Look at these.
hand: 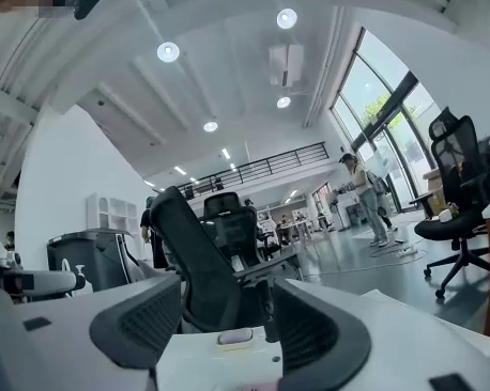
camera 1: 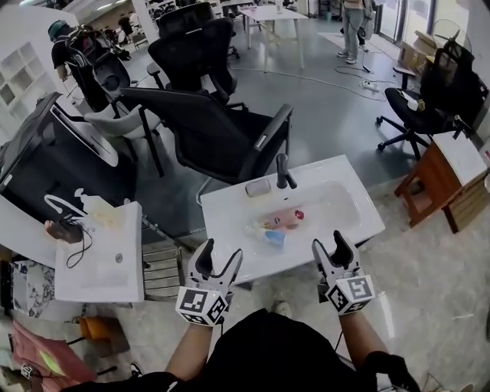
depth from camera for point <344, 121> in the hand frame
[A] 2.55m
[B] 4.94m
B
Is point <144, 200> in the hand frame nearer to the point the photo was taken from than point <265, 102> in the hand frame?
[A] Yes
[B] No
A
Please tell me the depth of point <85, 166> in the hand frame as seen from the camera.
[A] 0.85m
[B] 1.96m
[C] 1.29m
B
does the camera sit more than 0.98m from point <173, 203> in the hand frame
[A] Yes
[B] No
B
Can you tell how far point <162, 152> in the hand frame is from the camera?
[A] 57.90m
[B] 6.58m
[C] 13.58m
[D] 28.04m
B
